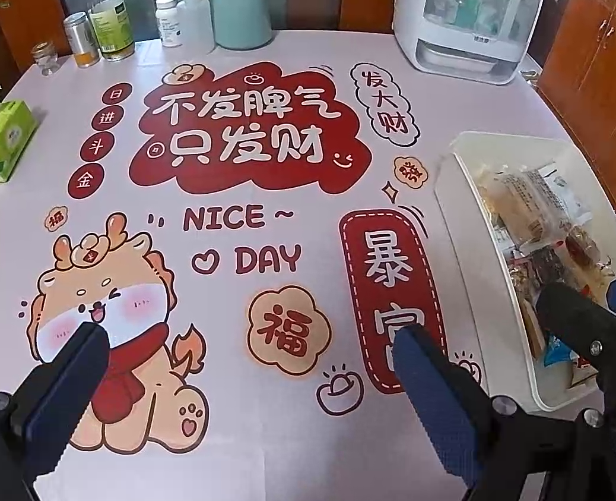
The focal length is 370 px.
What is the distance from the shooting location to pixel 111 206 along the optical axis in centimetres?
39.5

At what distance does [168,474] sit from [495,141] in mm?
502

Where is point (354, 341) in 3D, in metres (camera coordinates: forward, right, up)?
(0.344, 0.046, -0.087)

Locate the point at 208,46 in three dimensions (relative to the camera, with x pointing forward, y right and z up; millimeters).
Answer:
(579, -173, 377)

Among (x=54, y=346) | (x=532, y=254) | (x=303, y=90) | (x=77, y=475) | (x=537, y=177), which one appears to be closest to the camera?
(x=77, y=475)

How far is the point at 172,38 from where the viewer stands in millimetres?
567

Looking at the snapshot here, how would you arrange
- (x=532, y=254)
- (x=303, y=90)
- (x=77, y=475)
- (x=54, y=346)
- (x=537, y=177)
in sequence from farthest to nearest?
(x=303, y=90) > (x=537, y=177) > (x=532, y=254) > (x=54, y=346) > (x=77, y=475)

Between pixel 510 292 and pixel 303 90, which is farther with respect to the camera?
pixel 303 90

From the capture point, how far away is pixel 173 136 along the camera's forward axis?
46.2 cm

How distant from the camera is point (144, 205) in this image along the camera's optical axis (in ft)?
1.31

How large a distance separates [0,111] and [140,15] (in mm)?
360

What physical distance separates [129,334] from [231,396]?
0.12m

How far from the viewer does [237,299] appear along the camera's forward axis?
35.4 cm

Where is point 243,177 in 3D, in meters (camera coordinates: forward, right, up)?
(0.434, -0.078, 0.089)

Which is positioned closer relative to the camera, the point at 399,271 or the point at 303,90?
the point at 399,271

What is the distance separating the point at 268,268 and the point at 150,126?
0.29m

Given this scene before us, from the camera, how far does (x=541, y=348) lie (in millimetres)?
311

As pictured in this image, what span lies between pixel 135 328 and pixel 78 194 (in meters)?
0.21

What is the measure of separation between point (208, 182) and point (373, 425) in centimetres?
32.7

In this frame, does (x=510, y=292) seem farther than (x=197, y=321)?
No

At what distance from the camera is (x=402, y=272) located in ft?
1.27

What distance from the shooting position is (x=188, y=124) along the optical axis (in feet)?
1.56

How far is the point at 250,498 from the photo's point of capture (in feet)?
0.85
